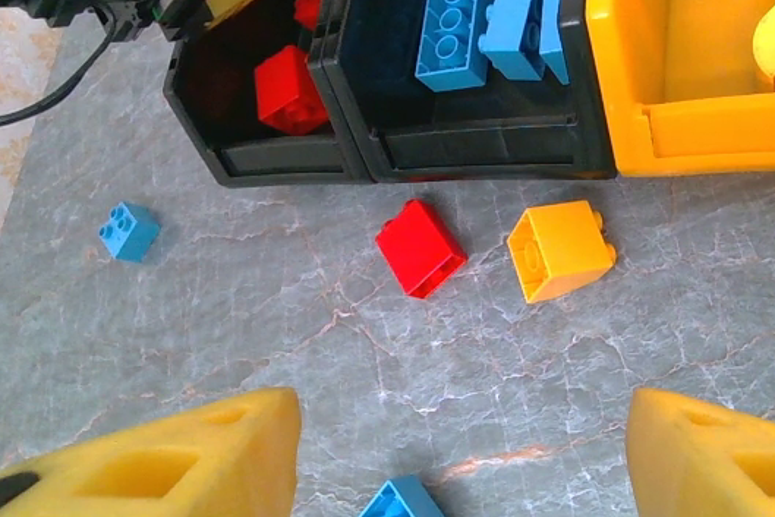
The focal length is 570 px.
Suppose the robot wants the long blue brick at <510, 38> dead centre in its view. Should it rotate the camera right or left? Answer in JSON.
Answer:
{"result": "right"}
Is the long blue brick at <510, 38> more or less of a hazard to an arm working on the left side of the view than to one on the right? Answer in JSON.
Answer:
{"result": "less"}
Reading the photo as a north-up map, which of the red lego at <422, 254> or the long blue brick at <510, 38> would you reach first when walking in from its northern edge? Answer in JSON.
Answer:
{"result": "the long blue brick"}
